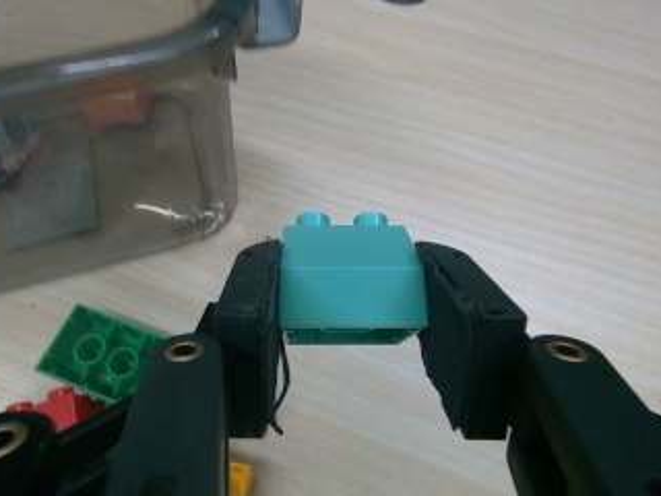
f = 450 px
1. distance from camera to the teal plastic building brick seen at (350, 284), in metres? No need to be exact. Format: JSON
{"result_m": 0.10}
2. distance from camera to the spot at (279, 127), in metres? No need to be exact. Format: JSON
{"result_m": 0.28}
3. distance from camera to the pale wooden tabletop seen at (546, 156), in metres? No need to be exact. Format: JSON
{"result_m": 0.28}
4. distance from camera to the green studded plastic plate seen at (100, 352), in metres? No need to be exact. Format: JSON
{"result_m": 0.19}
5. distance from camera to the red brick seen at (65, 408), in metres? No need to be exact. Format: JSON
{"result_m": 0.16}
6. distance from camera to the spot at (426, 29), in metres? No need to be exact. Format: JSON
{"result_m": 0.33}
